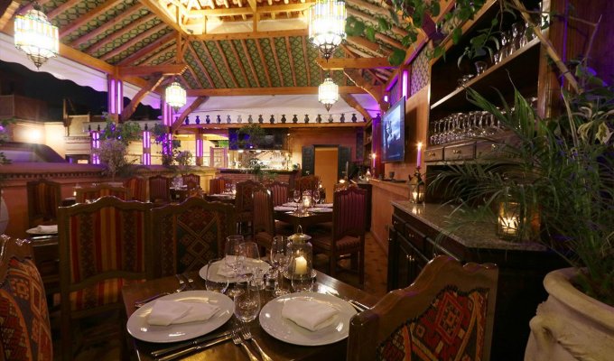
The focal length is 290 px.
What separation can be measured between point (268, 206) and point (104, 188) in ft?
5.43

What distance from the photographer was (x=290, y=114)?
9.63m

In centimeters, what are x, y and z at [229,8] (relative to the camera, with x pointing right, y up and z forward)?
(-174, 389, 657)

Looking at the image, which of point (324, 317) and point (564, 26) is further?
point (564, 26)

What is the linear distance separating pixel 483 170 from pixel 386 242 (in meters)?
3.39

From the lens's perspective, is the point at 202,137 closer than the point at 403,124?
No

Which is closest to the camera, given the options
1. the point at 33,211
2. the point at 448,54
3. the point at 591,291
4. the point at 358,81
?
the point at 591,291

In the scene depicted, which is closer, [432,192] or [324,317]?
[324,317]

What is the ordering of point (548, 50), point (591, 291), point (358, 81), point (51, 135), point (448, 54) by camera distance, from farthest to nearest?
point (51, 135)
point (358, 81)
point (448, 54)
point (548, 50)
point (591, 291)

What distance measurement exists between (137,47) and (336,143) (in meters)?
6.38

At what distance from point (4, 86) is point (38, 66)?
7387 mm

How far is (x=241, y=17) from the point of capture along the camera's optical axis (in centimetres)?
736

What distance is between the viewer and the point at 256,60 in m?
8.52

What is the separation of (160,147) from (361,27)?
505 inches

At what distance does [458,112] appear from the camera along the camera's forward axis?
8.50 feet

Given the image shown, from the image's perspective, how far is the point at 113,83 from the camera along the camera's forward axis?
23.0 feet

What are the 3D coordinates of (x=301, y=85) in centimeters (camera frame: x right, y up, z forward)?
(-19, 301, 918)

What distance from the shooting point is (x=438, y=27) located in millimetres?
1606

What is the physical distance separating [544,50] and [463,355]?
1.34 meters

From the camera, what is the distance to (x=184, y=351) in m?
0.78

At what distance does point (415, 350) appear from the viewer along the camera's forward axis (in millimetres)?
563

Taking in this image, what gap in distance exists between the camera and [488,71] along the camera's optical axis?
1780 millimetres

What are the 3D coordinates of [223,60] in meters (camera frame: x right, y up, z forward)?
(-2.43, 3.50, 8.44)
